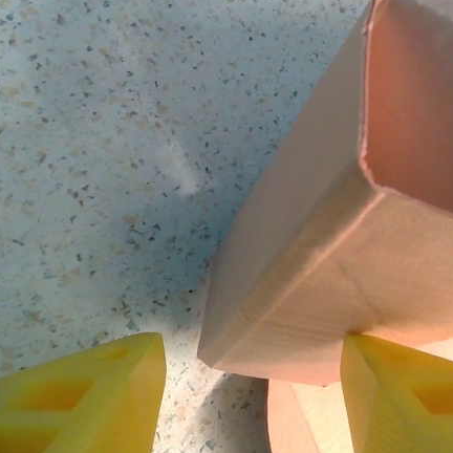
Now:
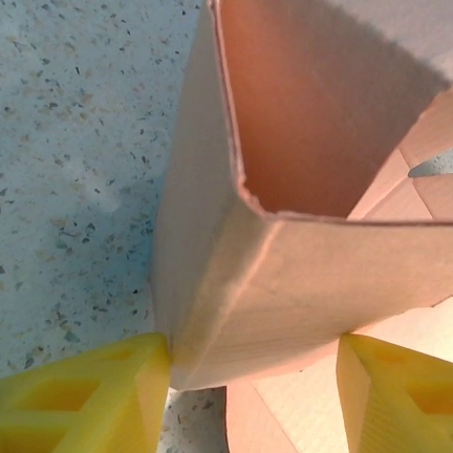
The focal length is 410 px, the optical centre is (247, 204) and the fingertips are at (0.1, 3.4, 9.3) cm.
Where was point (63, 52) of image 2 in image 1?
[145, 67]
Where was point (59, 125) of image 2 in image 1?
[137, 132]
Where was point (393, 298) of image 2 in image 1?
[443, 315]
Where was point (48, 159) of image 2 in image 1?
[125, 162]
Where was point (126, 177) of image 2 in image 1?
[190, 185]
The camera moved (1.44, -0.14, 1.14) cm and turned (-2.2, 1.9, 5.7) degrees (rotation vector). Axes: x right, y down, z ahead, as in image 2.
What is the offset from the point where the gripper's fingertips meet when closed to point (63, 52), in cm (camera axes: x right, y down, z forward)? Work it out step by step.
In image 1: (145, 67)
Lens distortion: small
Without the rotation = (145, 67) rotated by (2.2, -1.9, -5.7) degrees = (115, 60)
Disparity in x = 115 - 63 = 52 px
Pixels from centre = 115 - 247 = -132 px
Depth = (focal length · move right - pixels from centre · move ahead) / disparity = (410 · 1.44 - (-132) · 1.14) / 52 = (590.4 - (-150.48)) / 52 = 740.88 / 52 = 14.2 cm
Right of the camera = (x - centre x) · depth / focal length = (63 - 247) · 14.2 / 410 = -6.4 cm
Down from the camera = (y - centre y) · depth / focal length = (52 - 204) · 14.2 / 410 = -5.3 cm
Offset = (right, down, depth) - fingertips = (-6.4, -5.3, 14.2) - (0.1, 3.4, 9.3) = (-6.5, -8.7, 4.9) cm
Would the fingertips close on that exact spot? no
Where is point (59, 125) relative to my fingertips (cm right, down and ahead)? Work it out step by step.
In image 1: (137, 132)
Lens distortion: small
Without the rotation = (137, 132) rotated by (2.2, -1.9, -5.7) degrees = (114, 127)
Disparity in x = 114 - 59 = 55 px
Pixels from centre = 114 - 247 = -133 px
Depth = (focal length · move right - pixels from centre · move ahead) / disparity = (410 · 1.44 - (-133) · 1.14) / 55 = (590.4 - (-151.62)) / 55 = 742.02 / 55 = 13.5 cm
Right of the camera = (x - centre x) · depth / focal length = (59 - 247) · 13.5 / 410 = -6.2 cm
Down from the camera = (y - centre y) · depth / focal length = (125 - 204) · 13.5 / 410 = -2.6 cm
Offset = (right, down, depth) - fingertips = (-6.2, -2.6, 13.5) - (0.1, 3.4, 9.3) = (-6.3, -6.0, 4.2) cm
Would the fingertips close on that exact spot? no
